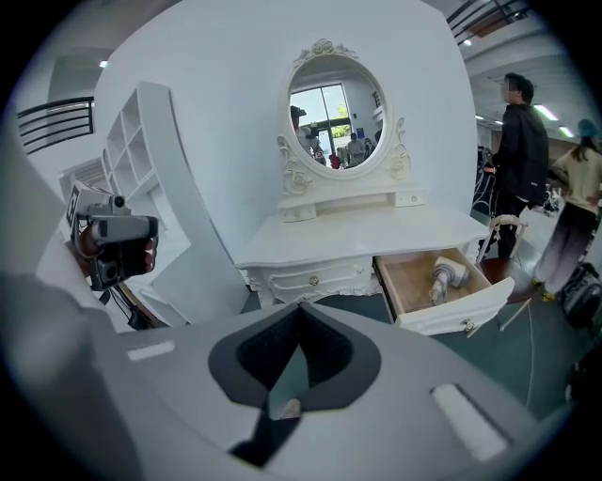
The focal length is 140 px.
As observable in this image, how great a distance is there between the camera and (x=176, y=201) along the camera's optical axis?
74.5 cm

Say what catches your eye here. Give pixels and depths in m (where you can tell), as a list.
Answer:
- drawer (442, 318)
- mirror (336, 116)
- worktop (367, 236): 0.483 m

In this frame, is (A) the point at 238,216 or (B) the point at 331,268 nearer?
(B) the point at 331,268

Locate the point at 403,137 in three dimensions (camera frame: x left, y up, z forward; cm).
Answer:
(-50.9, 49.3, 52.6)

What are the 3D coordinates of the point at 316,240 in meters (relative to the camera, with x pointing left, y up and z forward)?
(-0.058, -0.014, 0.529)

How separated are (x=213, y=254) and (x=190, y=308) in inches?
17.33

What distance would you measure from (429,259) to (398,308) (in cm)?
33.4

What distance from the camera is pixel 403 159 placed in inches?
22.77

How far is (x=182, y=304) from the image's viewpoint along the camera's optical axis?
0.714 m

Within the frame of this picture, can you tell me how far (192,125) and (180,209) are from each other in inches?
23.19

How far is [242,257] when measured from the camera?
0.539 metres

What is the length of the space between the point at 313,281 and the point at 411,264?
39.1 centimetres

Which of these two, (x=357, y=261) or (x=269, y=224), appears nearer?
(x=357, y=261)

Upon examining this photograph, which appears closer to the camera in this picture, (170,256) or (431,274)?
(431,274)

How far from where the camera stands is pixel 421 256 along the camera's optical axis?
0.472 metres

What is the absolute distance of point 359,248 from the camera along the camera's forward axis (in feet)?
1.439

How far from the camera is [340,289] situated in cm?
52.8

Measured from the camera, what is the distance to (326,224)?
0.631 m
